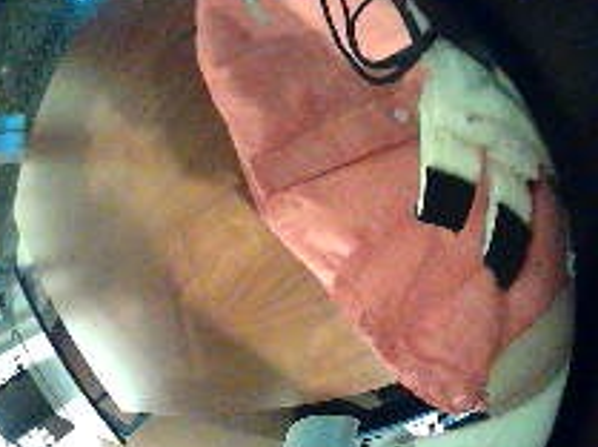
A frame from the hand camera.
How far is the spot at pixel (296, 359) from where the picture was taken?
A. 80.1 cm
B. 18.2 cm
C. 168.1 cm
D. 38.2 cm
B.
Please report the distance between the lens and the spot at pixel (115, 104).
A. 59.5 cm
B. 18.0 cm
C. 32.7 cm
B.
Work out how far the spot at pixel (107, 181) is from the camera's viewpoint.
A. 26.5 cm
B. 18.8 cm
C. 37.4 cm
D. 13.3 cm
B.
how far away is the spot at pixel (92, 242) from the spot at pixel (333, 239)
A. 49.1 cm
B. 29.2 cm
B.
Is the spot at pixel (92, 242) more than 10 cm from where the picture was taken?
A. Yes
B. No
A.
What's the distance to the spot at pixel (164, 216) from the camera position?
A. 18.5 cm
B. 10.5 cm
A.
